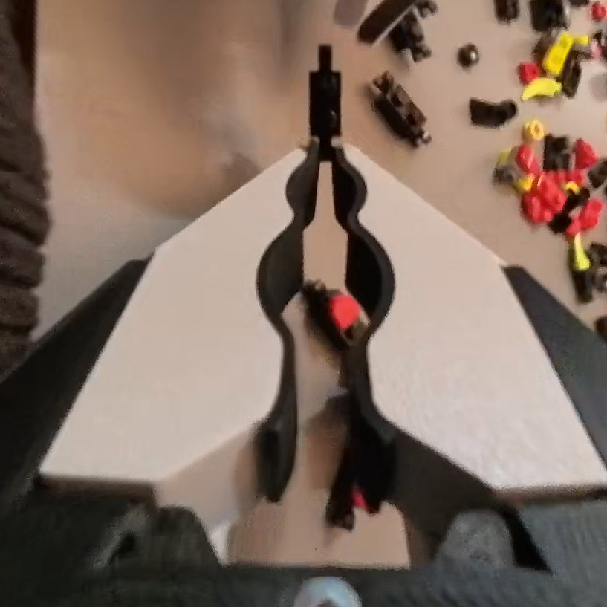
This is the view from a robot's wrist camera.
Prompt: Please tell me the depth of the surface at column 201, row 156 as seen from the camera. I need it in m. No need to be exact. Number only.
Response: 0.15

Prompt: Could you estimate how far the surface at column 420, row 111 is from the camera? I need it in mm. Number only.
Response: 193

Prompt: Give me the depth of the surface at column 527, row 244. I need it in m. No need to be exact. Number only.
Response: 0.22

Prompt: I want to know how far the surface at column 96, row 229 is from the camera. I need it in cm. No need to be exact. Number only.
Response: 14

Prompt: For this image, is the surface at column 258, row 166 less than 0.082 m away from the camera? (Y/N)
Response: N

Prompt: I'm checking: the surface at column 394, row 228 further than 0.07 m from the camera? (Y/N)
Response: Y

